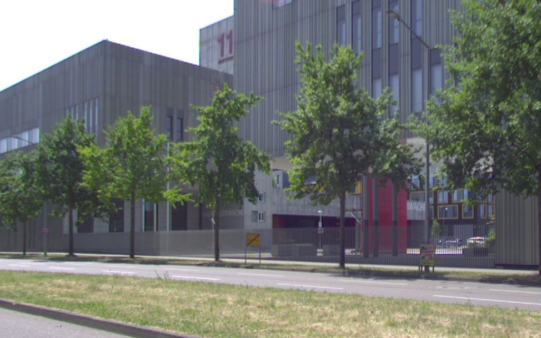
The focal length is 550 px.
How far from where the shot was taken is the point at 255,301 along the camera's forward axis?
10306mm

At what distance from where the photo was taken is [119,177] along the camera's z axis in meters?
41.2

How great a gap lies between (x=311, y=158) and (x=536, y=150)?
10629 mm

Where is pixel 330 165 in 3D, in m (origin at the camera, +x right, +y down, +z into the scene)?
(2.77, -0.17, 25.19)

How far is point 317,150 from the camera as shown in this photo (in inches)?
1026

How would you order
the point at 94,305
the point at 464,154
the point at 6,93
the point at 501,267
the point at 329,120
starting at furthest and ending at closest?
1. the point at 6,93
2. the point at 501,267
3. the point at 329,120
4. the point at 464,154
5. the point at 94,305

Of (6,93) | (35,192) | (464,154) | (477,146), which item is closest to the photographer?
(477,146)

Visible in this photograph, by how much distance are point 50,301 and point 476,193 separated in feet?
55.8

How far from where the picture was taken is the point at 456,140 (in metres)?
20.1

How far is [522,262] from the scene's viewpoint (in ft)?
83.5

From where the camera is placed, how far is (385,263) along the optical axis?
31.8 meters

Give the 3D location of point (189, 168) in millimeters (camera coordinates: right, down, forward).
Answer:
(-4590, 25, 33916)

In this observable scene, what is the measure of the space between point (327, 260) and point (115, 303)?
2576cm

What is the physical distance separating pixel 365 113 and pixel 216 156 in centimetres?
999

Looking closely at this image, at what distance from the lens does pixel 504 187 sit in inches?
863

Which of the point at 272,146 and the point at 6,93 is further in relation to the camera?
the point at 6,93

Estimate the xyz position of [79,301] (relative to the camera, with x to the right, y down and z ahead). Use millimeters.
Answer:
(-3706, 2565, 11522)

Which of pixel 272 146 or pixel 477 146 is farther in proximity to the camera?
pixel 272 146

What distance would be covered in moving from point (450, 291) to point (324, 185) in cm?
1118

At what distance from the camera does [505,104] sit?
19.5 metres

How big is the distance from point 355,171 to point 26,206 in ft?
128

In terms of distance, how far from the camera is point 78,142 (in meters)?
47.1

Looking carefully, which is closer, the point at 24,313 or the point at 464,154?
the point at 24,313
